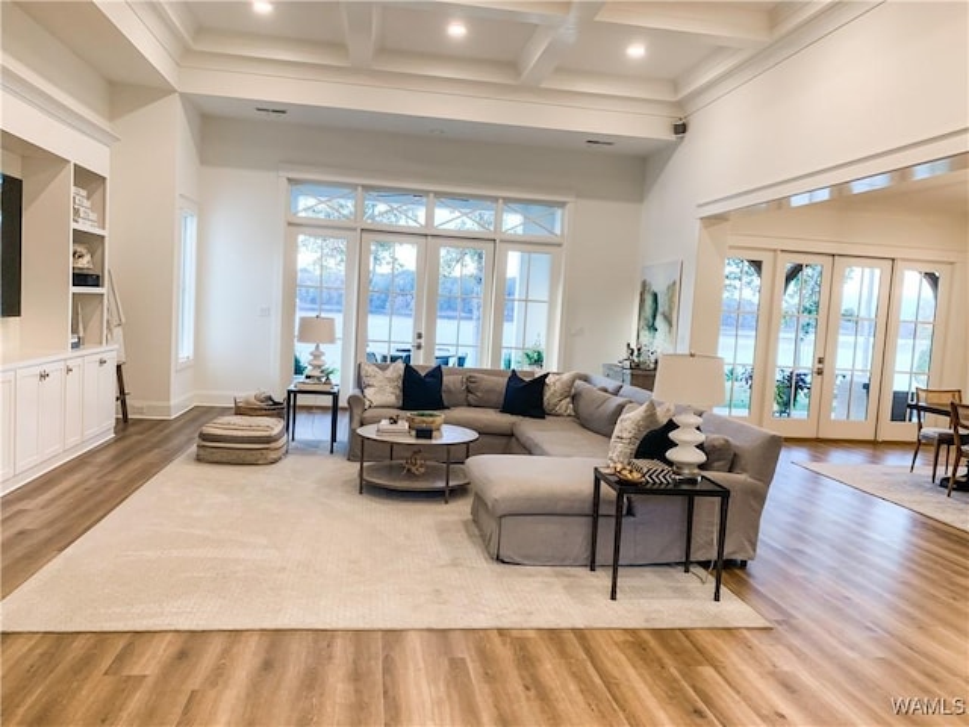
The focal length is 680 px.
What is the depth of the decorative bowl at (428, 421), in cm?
477.3
